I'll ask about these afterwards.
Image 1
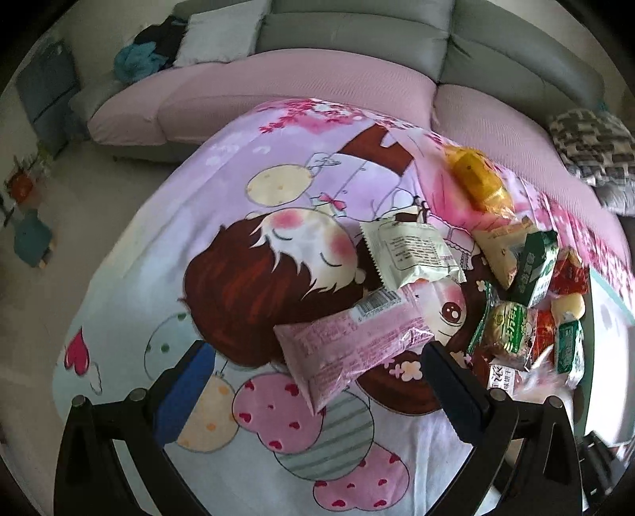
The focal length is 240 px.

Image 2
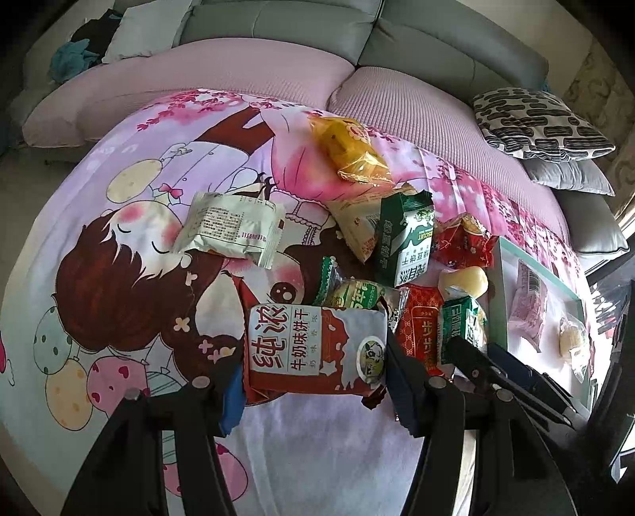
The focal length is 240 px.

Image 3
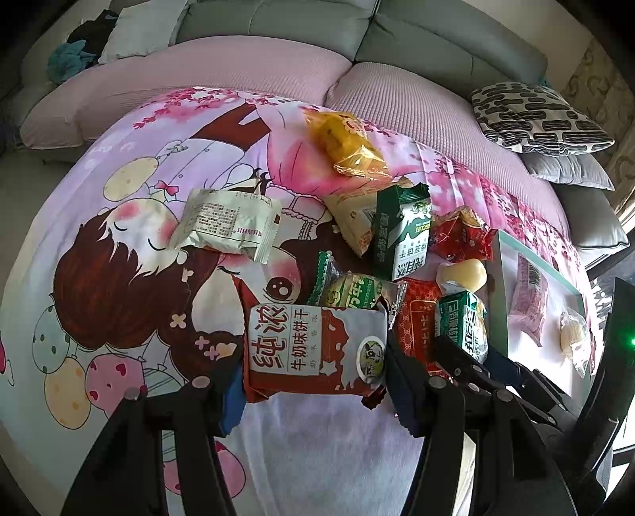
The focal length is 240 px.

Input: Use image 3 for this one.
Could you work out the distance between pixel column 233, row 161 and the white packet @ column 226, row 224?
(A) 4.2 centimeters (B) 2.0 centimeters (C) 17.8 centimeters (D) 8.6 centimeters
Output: D
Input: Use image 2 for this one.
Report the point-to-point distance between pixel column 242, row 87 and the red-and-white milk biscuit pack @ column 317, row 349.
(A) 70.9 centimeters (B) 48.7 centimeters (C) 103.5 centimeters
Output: B
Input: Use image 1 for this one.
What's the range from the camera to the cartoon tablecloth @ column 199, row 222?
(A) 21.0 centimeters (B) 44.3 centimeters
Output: A
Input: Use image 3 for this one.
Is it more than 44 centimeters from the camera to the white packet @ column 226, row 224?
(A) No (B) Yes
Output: A
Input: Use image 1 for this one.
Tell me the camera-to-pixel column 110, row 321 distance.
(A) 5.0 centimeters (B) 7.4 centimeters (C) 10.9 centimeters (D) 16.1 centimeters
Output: D
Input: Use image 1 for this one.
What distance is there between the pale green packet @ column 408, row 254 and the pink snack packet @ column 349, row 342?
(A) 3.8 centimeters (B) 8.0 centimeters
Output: B
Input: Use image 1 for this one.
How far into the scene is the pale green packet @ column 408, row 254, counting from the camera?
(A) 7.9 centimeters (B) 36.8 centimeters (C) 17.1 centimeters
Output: C
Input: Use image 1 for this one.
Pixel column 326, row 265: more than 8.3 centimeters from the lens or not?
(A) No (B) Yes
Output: B
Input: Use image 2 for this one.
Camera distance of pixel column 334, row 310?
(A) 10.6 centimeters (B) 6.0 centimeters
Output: A
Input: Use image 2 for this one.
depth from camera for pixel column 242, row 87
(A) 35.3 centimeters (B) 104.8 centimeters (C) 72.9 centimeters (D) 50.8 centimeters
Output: A
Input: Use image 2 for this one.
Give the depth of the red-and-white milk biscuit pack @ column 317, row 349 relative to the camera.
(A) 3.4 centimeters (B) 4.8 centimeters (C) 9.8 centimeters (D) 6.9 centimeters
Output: C
